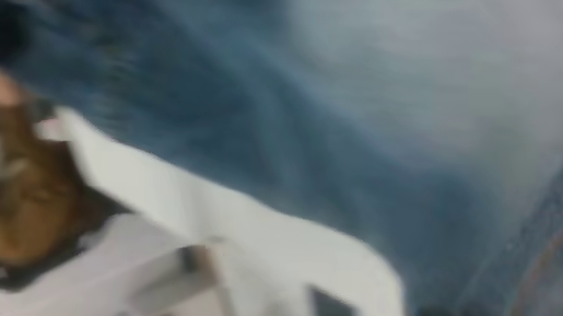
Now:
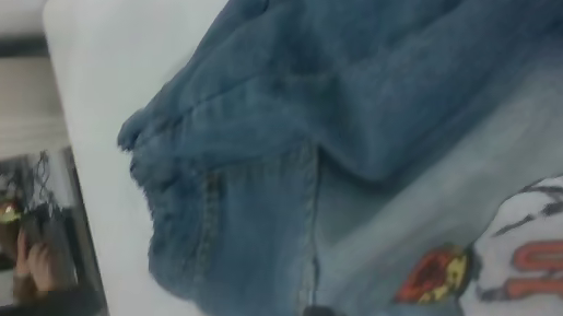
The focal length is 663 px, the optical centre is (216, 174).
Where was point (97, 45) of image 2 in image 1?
out of view
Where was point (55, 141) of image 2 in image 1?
out of view
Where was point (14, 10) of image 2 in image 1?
out of view
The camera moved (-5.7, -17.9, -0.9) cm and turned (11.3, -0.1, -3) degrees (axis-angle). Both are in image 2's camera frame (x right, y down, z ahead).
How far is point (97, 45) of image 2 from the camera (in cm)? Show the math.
Match in image 1: out of view, so can't triangulate
Depth by eye ≈ 64.0 cm
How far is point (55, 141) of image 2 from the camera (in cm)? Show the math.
Match in image 1: out of view, so can't triangulate
Depth by eye ≈ 92.7 cm
